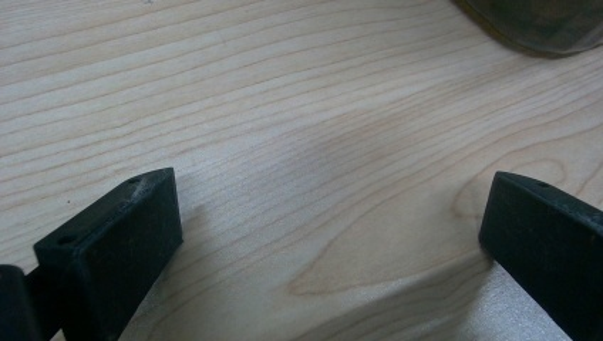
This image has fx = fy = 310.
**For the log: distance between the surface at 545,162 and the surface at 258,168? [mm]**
103 mm

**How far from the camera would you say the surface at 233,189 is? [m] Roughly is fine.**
0.11 m

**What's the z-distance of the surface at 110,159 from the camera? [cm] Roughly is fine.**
11 cm

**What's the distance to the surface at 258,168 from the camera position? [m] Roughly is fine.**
0.11 m

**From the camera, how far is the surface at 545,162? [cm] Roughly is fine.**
11 cm

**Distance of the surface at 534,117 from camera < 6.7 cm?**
No

